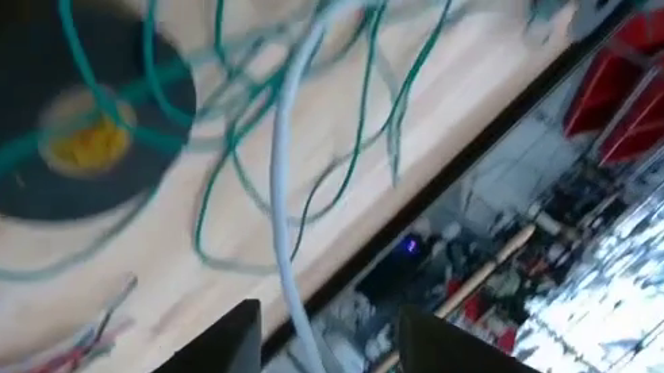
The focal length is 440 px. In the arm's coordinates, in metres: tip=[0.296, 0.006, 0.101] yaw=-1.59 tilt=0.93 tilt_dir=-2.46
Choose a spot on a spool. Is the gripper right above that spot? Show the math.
Spool: pixel (6, 89)
Where the gripper would land: (146, 123)
Offset right in the image ≈ -0.031 m
Offset up in the image ≈ 0.030 m
Image right, in the arm's axes = (cos(yaw), sin(yaw)) = (cos(-1.59), sin(-1.59)) = (-0.019, -1.000)
Image up, in the arm's axes = (-sin(yaw), cos(yaw)) = (1.000, -0.019)
Move = offset right * image right + offset up * image up = -0.031 * (-0.019, -1.000) + 0.030 * (1.000, -0.019) = (0.031, 0.030) m
Target = tip + move = (0.296, 0.006) + (0.031, 0.030) = (0.327, 0.036) m
Distance to move = sqrt(0.031^2 + 0.030^2) = 0.043 m
Lined up (within 0.02 m)? 0.043 >= 0.02, so no
